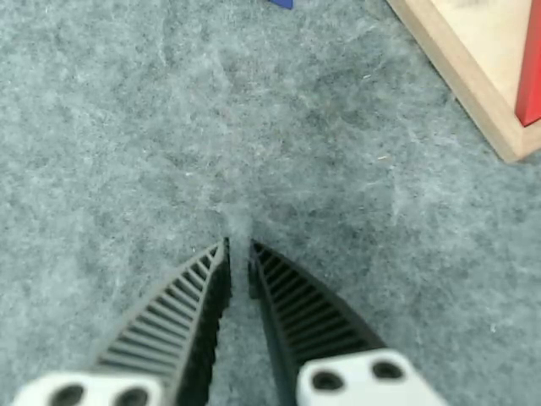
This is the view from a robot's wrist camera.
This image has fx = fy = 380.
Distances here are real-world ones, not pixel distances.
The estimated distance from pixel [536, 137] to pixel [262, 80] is 11.3cm.
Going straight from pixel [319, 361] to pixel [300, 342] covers 1.1cm.
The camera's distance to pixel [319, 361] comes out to 7.7cm.
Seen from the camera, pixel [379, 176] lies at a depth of 15.8cm.
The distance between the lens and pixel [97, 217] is 15.8cm.
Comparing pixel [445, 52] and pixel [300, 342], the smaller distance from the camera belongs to pixel [300, 342].
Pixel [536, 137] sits 15.0cm from the camera.
